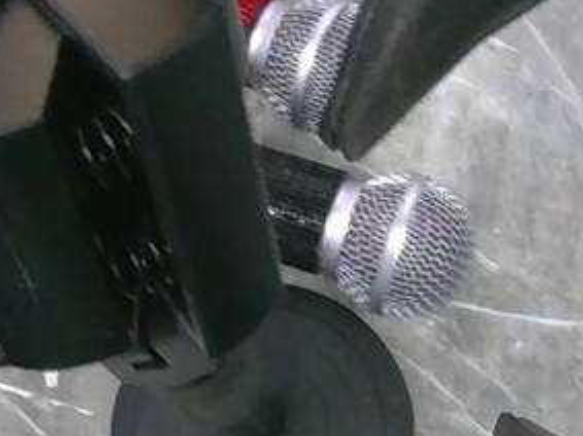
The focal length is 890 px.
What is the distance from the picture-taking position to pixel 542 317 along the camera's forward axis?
33.2cm

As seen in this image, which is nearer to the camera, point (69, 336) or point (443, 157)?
point (69, 336)

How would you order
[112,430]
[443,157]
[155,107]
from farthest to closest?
[443,157]
[112,430]
[155,107]

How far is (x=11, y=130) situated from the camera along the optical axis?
87 millimetres

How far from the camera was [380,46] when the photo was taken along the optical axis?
13.1cm

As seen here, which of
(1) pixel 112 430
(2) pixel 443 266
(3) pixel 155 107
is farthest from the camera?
(1) pixel 112 430

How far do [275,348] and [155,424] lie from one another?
51mm

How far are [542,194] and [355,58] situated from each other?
0.23 meters

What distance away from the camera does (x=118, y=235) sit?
0.10m

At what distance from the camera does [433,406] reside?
32.2 cm

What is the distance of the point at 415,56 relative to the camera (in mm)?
132

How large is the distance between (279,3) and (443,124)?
8.0cm

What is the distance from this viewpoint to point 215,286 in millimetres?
104

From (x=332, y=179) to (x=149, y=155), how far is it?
226mm

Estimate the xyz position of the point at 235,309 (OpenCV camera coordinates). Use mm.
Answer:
(-7, 11, 107)

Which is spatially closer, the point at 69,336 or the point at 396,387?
the point at 69,336

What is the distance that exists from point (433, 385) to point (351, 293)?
49 mm

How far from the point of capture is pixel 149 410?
0.32m

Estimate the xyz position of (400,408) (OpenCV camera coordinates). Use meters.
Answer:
(0.039, 0.069, 0.316)

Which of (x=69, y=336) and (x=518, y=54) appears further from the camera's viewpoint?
(x=518, y=54)

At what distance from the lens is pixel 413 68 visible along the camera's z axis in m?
0.13

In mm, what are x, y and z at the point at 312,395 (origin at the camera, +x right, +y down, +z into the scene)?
(7, 64, 314)

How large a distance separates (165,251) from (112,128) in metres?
0.02
